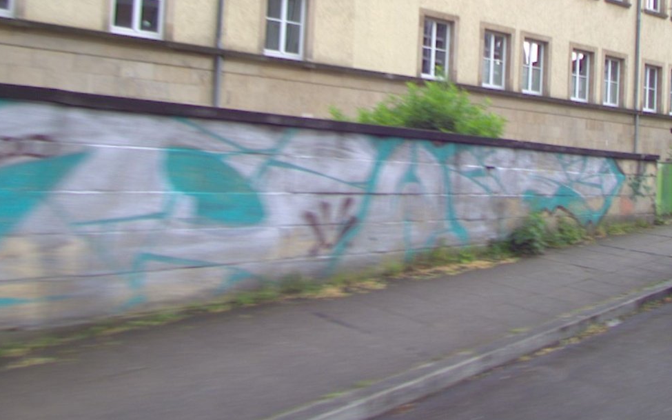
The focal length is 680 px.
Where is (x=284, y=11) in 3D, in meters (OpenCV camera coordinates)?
(-1.32, -4.91, 17.34)

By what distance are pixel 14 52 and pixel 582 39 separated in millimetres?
17770

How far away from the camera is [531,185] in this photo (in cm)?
841

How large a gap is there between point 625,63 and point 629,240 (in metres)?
17.7

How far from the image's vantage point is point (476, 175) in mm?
7639

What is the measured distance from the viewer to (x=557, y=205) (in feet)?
28.9

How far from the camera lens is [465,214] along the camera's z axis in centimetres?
756

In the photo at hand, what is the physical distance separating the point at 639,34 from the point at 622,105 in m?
3.04

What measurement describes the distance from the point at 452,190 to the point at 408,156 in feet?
2.60

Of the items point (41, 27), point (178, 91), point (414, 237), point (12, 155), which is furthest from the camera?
point (178, 91)

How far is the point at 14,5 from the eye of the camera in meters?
14.1

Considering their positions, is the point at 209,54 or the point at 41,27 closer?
the point at 41,27

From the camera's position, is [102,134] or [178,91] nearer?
[102,134]

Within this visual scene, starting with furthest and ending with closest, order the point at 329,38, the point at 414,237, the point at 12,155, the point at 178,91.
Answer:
the point at 329,38 → the point at 178,91 → the point at 414,237 → the point at 12,155

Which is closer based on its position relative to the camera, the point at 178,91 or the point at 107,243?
the point at 107,243

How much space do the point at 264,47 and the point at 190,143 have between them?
1213 centimetres

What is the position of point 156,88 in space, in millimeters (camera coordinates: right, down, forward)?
(-4046, -2658, 15601)

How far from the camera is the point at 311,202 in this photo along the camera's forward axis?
608 centimetres

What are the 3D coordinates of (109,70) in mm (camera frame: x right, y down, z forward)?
(-4896, -2940, 15067)

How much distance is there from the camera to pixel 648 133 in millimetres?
25247

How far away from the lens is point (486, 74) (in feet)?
69.1

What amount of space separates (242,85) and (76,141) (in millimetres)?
12232

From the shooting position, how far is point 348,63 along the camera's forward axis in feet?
59.8
